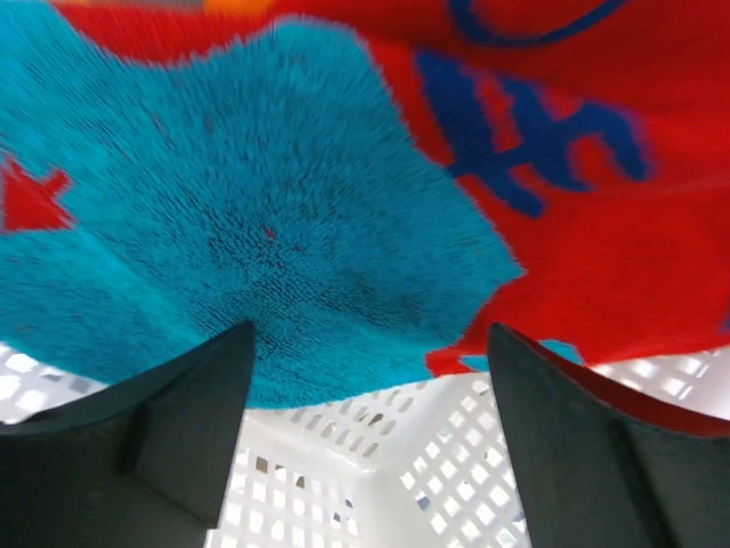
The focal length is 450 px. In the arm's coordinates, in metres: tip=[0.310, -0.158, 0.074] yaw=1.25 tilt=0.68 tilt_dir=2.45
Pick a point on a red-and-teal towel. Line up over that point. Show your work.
Red-and-teal towel: pixel (285, 206)
Going straight down, the gripper lands at: (361, 323)
Offset right in the picture ~ -0.026 m
Offset up in the picture ~ 0.043 m
Picture right, in the arm's axes = (cos(yaw), sin(yaw)) = (cos(1.25), sin(1.25)) = (0.315, 0.949)
Picture up, in the arm's axes = (-sin(yaw), cos(yaw)) = (-0.949, 0.315)
Move = offset right * picture right + offset up * picture up = -0.026 * (0.315, 0.949) + 0.043 * (-0.949, 0.315) = (-0.049, -0.011) m
New position = tip + move = (0.310, -0.158) + (-0.049, -0.011) = (0.261, -0.169) m
Length of the move = sqrt((-0.049)**2 + (-0.011)**2) = 0.050 m
Already lined up (within 0.02 m)? 0.050 >= 0.02, so no
